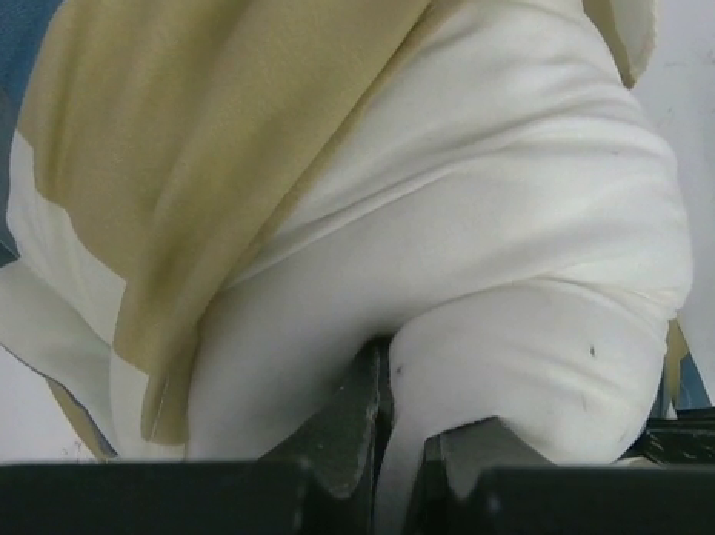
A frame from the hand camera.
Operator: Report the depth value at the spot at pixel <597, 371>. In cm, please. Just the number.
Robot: 12.1
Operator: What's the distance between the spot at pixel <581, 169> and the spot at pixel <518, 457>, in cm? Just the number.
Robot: 8.6
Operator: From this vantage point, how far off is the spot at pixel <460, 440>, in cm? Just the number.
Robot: 8.5
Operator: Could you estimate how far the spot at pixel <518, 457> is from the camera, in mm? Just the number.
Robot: 79
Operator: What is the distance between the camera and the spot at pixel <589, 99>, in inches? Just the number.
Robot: 6.0
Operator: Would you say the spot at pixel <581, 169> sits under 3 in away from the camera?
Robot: No.
